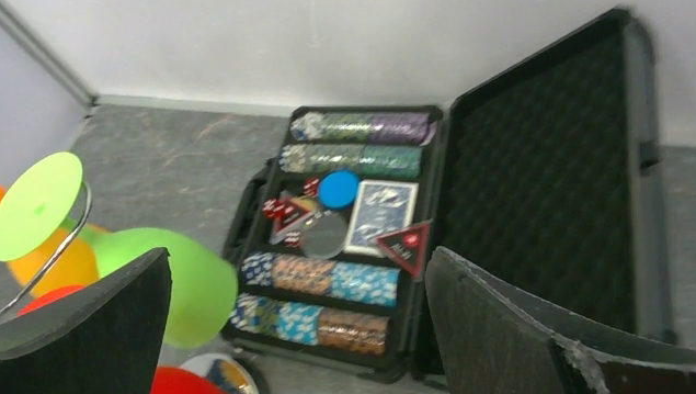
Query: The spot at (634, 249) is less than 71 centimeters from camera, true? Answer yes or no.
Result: yes
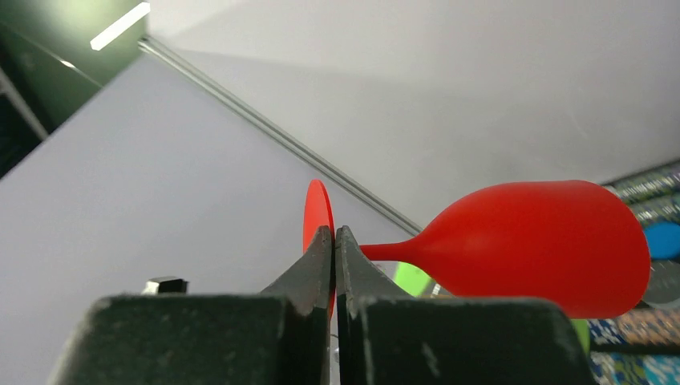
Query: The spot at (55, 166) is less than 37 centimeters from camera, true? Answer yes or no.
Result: no
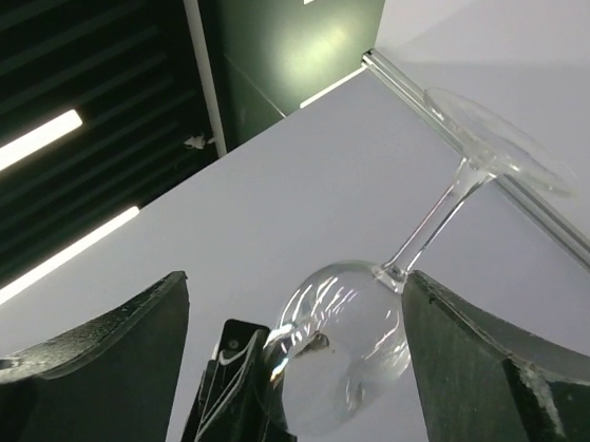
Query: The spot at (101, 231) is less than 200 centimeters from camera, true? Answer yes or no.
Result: no
